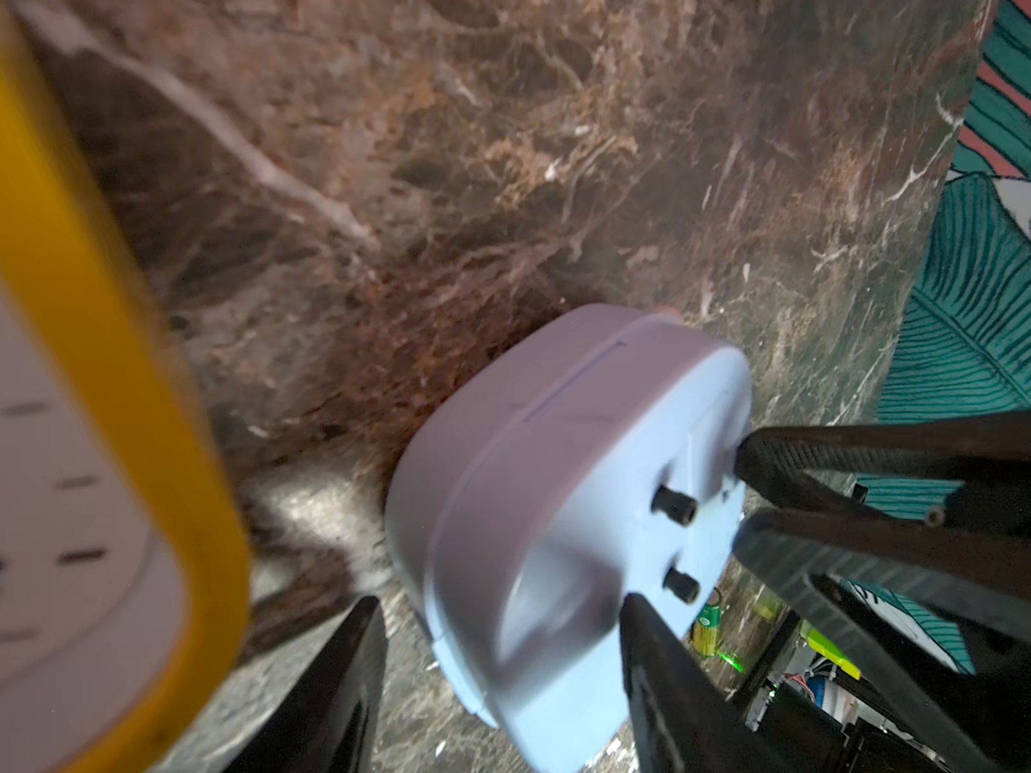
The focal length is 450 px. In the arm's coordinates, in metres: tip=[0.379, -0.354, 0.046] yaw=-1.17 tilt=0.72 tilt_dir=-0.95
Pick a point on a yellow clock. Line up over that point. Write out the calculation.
Yellow clock: pixel (59, 555)
Spot straight below the gripper: (499, 618)
Offset right in the picture ≈ -0.057 m
Offset up in the picture ≈ 0.051 m
Picture right, in the arm's axes = (cos(yaw), sin(yaw)) = (cos(-1.17), sin(-1.17)) = (0.390, -0.921)
Picture up, in the arm's axes = (-sin(yaw), cos(yaw)) = (0.921, 0.390)
Move = offset right × picture right + offset up × picture up = -0.057 × (0.390, -0.921) + 0.051 × (0.921, 0.390) = (0.025, 0.072) m
Target = tip + move = (0.379, -0.354) + (0.025, 0.072) = (0.404, -0.282) m
Length of the move = √(0.025² + 0.072²) = 0.076 m
Lined up before the move (within 0.02 m)? 0.076 ≥ 0.02, so no
